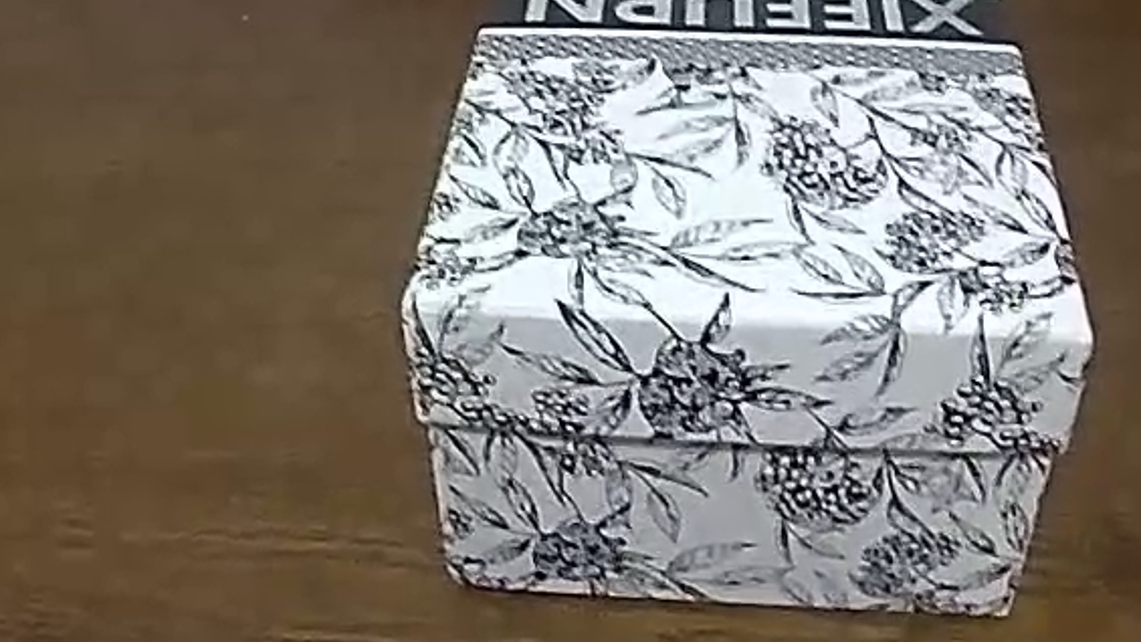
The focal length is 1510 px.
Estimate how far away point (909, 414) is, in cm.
33.5
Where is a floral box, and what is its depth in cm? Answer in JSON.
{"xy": [744, 315], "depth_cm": 32.8}
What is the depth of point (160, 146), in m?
0.596
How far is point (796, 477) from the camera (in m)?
0.359
